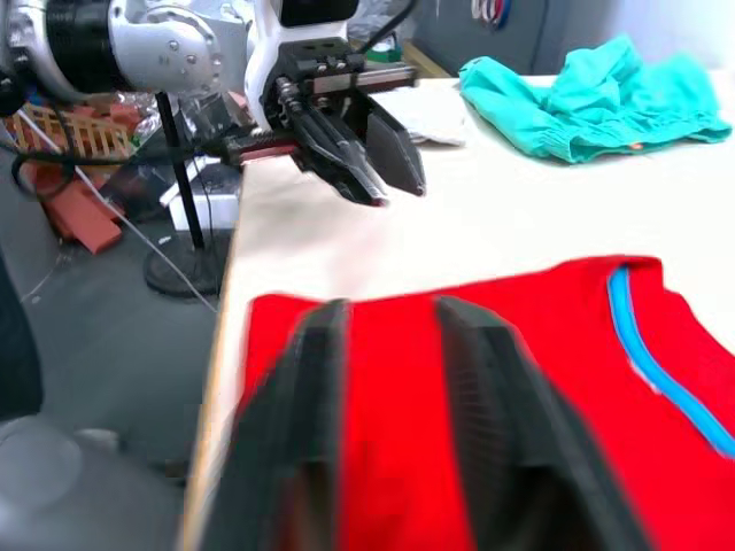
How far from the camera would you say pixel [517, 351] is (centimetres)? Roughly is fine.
7
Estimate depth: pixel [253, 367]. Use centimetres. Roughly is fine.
20
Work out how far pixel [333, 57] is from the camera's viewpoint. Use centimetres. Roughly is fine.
23
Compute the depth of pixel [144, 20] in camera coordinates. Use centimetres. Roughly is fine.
27
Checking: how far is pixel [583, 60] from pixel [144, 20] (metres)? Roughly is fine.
0.43
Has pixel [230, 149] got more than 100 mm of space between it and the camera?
yes
